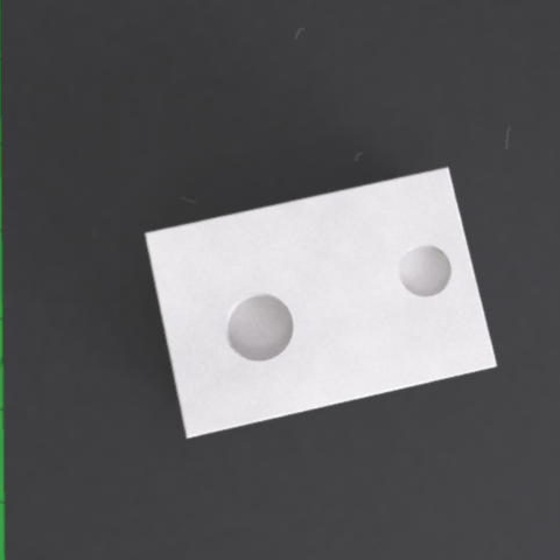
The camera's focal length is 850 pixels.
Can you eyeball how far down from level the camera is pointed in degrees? 83°.
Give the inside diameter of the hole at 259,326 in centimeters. 1.8 cm.
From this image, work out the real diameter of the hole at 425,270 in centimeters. 1.4 cm.
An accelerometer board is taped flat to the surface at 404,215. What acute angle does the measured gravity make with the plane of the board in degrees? 90°.
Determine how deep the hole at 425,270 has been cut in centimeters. 0.4 cm.
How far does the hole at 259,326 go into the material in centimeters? 0.8 cm.
